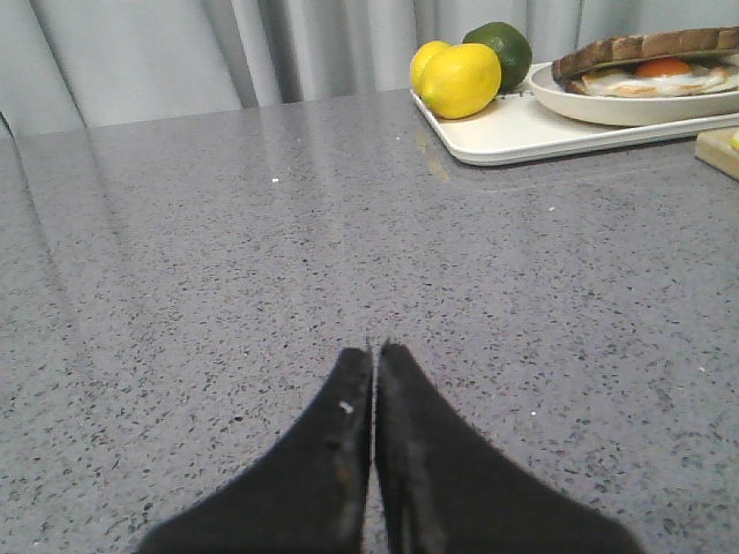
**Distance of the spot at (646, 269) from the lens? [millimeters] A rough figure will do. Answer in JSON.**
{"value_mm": 266}

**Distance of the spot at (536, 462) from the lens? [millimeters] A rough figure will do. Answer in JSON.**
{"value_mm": 179}

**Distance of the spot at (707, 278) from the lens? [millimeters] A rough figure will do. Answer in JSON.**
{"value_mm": 254}

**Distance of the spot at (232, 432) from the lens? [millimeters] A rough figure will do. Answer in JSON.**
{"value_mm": 206}

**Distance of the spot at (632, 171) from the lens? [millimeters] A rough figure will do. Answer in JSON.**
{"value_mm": 371}

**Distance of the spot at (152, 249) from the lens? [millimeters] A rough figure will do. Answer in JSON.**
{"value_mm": 360}

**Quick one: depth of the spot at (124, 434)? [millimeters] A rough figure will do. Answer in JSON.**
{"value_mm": 213}

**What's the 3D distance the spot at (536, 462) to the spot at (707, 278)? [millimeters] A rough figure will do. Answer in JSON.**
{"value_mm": 134}

